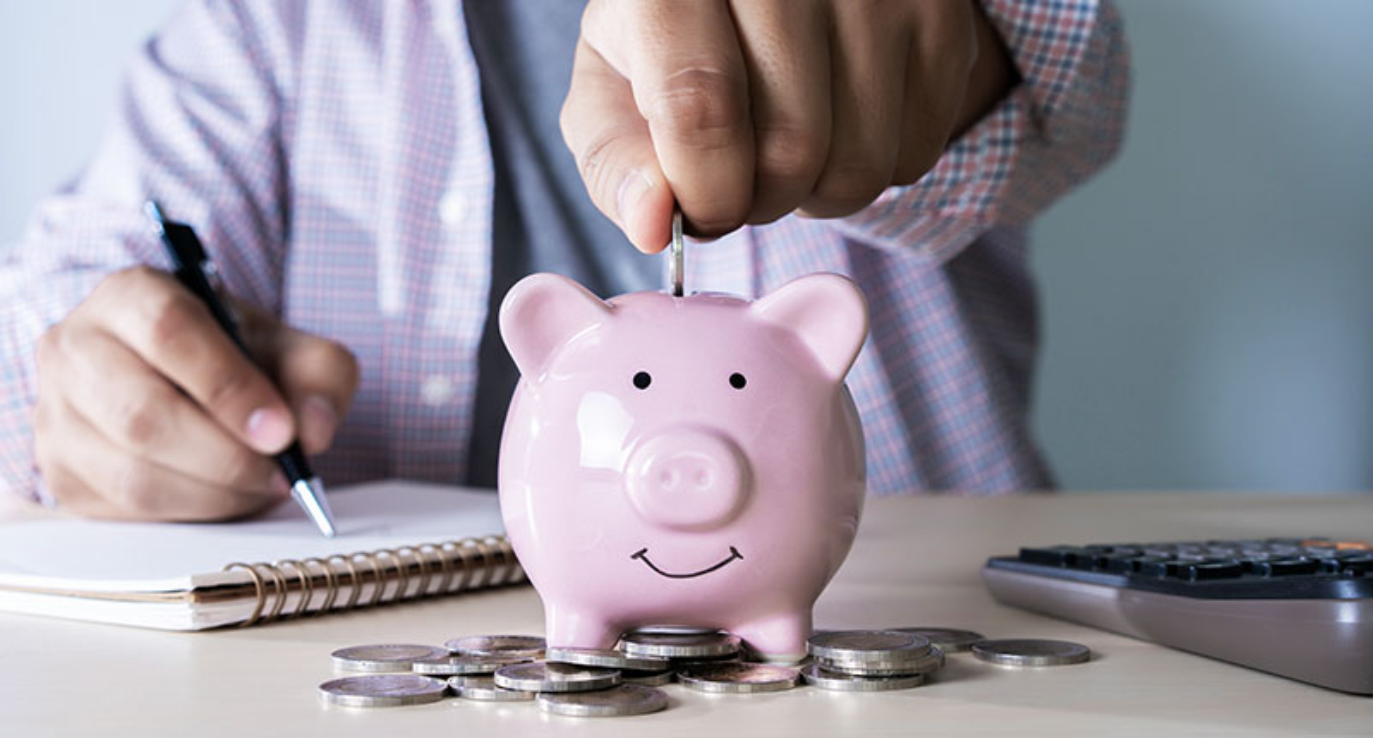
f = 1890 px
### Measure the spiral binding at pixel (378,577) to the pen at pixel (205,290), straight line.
0.205 m

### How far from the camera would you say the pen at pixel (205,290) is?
0.618 m

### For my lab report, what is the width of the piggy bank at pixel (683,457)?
0.084 m

